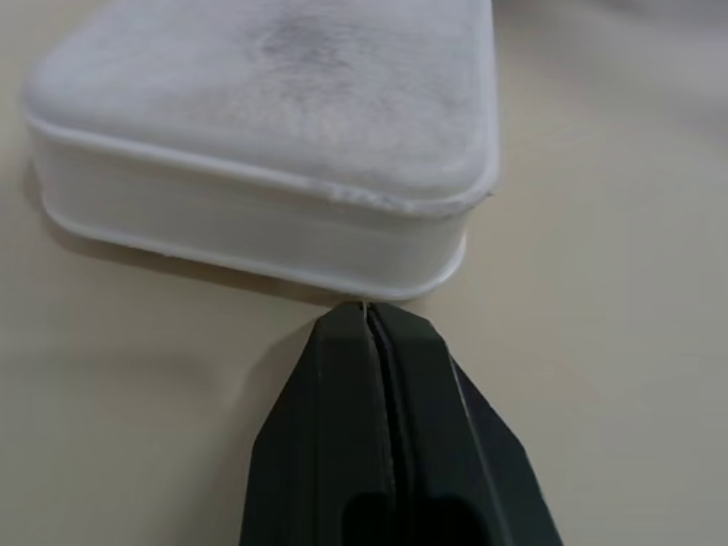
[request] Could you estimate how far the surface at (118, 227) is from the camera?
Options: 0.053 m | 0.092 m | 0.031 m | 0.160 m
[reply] 0.092 m
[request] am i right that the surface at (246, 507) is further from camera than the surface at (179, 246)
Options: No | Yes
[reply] No
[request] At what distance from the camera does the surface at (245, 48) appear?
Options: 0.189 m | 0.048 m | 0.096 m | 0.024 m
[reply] 0.096 m
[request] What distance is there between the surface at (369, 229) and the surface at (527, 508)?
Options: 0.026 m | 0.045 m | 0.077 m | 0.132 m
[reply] 0.045 m
